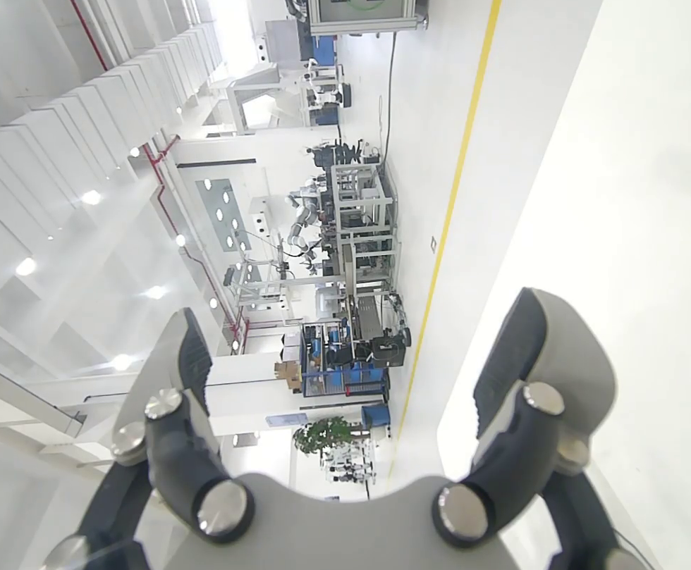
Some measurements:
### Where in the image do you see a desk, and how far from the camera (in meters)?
[678, 187], 0.21 meters

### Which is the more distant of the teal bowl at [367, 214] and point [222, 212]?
I don't see the teal bowl anywhere in the frame.

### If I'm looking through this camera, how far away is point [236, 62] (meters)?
9.46 meters.

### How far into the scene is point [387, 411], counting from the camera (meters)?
5.99 meters.

